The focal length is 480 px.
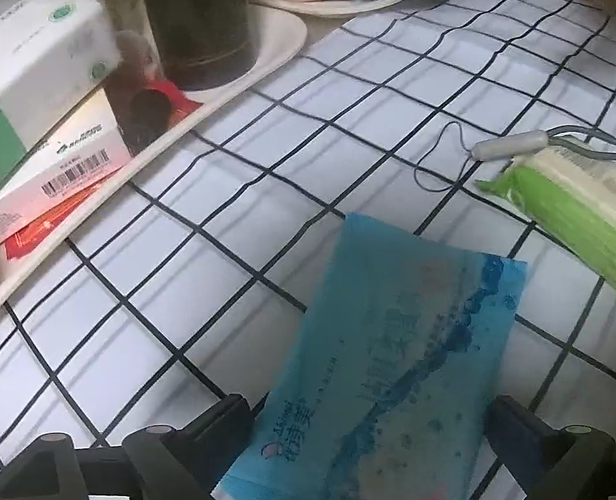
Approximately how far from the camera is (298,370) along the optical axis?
160 mm

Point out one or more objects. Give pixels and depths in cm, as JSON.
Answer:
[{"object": "blue tissue pack", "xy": [394, 380], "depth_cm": 15.2}, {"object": "green wipes pack", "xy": [600, 213], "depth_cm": 17.4}]

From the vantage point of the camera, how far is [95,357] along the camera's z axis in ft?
0.62

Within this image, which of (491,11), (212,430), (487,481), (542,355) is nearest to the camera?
(212,430)

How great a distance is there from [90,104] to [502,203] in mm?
227

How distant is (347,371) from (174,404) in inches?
2.72

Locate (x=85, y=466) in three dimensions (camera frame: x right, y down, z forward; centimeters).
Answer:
(-4.7, 4.2, 8.3)

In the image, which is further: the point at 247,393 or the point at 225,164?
the point at 225,164

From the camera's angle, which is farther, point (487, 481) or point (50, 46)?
point (50, 46)

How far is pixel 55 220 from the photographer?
23.7cm

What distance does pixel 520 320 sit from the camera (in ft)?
0.57

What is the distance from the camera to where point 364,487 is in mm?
133

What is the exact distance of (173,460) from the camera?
0.278ft

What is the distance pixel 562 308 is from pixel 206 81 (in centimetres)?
24.9

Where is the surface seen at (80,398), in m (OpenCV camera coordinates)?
(-0.097, 0.059, 0.177)

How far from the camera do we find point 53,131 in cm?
23.6

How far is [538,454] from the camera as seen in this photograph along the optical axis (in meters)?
0.09

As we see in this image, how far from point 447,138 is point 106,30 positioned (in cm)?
19.7
